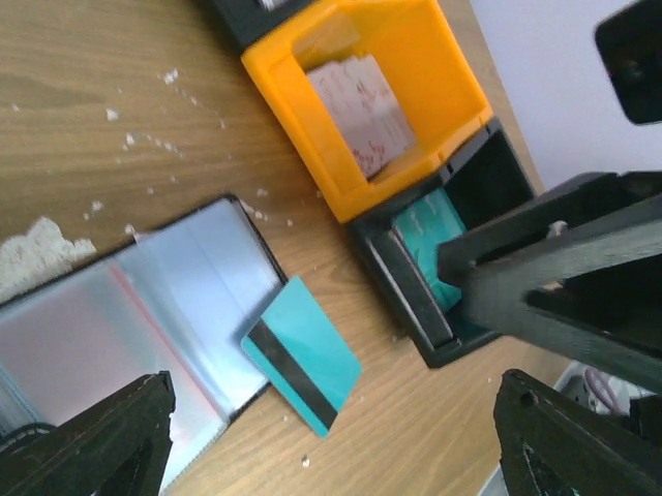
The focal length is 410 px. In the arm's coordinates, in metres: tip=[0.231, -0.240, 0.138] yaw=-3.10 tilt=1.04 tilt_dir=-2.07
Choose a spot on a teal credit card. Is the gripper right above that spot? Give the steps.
Teal credit card: pixel (295, 345)
Spot straight below the gripper: (152, 409)
Error right in the picture: about 0.070 m
Error up in the picture: about 0.034 m
Picture right, in the arm's axes = (cos(yaw), sin(yaw)) = (cos(-3.10), sin(-3.10)) = (-0.999, -0.042)
Picture up, in the arm's axes = (-sin(yaw), cos(yaw)) = (0.042, -0.999)
Move = error right * picture right + error up * picture up = 0.070 * (-0.999, -0.042) + 0.034 * (0.042, -0.999) = (-0.069, -0.037) m
Goal = tip + move = (0.231, -0.240) + (-0.069, -0.037) = (0.162, -0.277) m
Length of the move = sqrt((-0.069)^2 + (-0.037)^2) = 0.078 m
Lined up (within 0.02 m)? 0.078 >= 0.02, so no
